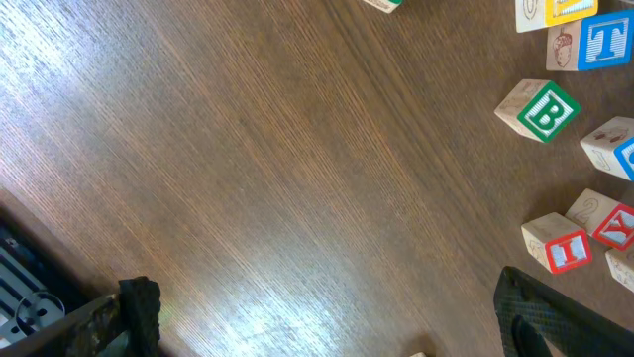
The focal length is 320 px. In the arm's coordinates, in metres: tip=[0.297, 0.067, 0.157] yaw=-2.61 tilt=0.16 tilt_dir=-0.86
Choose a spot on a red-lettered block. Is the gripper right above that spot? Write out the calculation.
Red-lettered block: pixel (601, 214)
Where the gripper would land: (322, 158)
Offset right in the image ≈ 0.207 m
Offset up in the image ≈ -0.034 m
Image right, in the arm's axes = (cos(yaw), sin(yaw)) = (cos(-2.61), sin(-2.61)) = (-0.862, -0.507)
Image up, in the arm's axes = (-sin(yaw), cos(yaw)) = (0.507, -0.862)
Move = offset right * image right + offset up * image up = 0.207 * (-0.862, -0.507) + (-0.034) * (0.507, -0.862) = (-0.196, -0.076) m
Target = tip + move = (0.297, 0.067) + (-0.196, -0.076) = (0.101, -0.009) m
Distance to move = sqrt((-0.196)^2 + (-0.076)^2) = 0.210 m
Lined up (within 0.02 m)? 0.210 >= 0.02, so no
